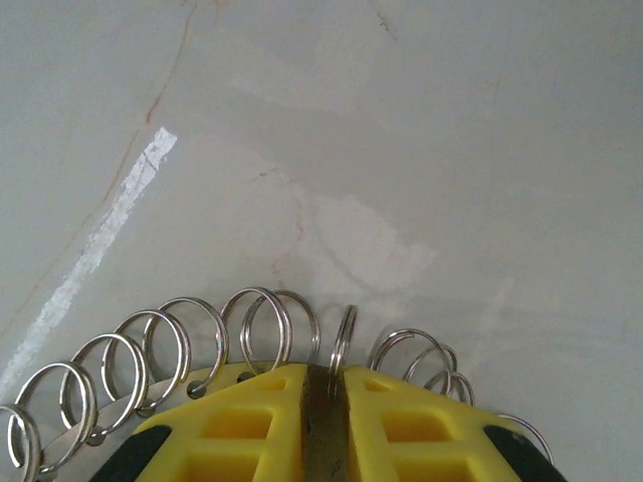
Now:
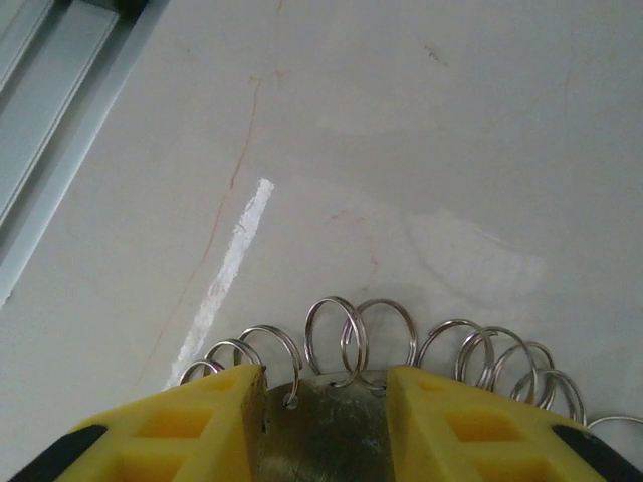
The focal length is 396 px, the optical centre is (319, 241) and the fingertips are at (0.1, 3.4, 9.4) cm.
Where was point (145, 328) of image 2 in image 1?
[16, 275]
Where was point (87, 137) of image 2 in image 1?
out of view
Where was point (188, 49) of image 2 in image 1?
out of view
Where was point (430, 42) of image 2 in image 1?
[382, 11]
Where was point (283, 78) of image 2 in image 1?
[221, 13]
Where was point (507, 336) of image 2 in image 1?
[424, 338]
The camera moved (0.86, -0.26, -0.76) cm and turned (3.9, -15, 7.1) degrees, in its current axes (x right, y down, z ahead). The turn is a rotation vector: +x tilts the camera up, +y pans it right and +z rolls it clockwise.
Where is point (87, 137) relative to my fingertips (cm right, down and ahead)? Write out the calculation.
Same point in image 1: out of view, so can't triangulate
Depth by eye ~ 13.6 cm
Right of the camera = (x - centre x) * depth / focal length = (87 - 319) * 13.6 / 396 = -8.0 cm
Down from the camera = (y - centre y) * depth / focal length = (137 - 241) * 13.6 / 396 = -3.6 cm
From the fingertips = (right, down, depth) - fingertips = (-8.0, -3.6, 13.6) - (0.1, 3.4, 9.4) = (-8.1, -7.0, 4.2) cm
If I closed now, would that point be between the fingertips? no
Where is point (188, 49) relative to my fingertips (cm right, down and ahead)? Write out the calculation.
Same point in image 1: out of view, so can't triangulate
Depth by eye ~ 13.7 cm
Right of the camera = (x - centre x) * depth / focal length = (188 - 319) * 13.7 / 396 = -4.5 cm
Down from the camera = (y - centre y) * depth / focal length = (49 - 241) * 13.7 / 396 = -6.6 cm
From the fingertips = (right, down, depth) - fingertips = (-4.5, -6.6, 13.7) - (0.1, 3.4, 9.4) = (-4.6, -10.0, 4.3) cm
If I closed now, would that point be between the fingertips? no
